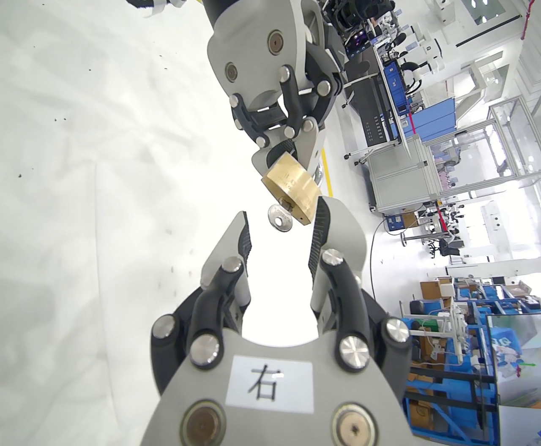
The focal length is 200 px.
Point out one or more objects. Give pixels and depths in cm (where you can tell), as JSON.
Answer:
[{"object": "silver key", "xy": [280, 219]}, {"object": "small brass padlock", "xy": [291, 186], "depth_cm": 13.7}]

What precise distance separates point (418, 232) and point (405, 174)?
2.632 m

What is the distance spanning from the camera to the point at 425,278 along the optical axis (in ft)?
15.528

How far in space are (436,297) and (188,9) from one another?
585.6cm

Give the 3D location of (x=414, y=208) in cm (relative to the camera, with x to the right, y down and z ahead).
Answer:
(210.6, -7.4, 295.4)

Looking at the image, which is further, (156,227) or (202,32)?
(202,32)

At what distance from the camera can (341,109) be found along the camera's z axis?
3.074 metres

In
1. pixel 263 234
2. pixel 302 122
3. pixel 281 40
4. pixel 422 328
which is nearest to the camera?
pixel 281 40

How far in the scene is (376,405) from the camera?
49 millimetres

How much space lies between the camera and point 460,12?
416.5 centimetres

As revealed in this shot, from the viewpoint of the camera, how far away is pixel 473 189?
2251 mm

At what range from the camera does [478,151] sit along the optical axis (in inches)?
92.88

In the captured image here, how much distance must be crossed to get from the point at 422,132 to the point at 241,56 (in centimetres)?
764.5

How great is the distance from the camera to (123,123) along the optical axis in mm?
254

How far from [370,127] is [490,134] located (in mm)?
1416

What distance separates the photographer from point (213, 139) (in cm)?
34.8

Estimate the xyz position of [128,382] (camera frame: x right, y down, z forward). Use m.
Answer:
(-0.159, 0.183, 0.196)

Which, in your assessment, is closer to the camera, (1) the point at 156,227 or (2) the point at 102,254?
(2) the point at 102,254
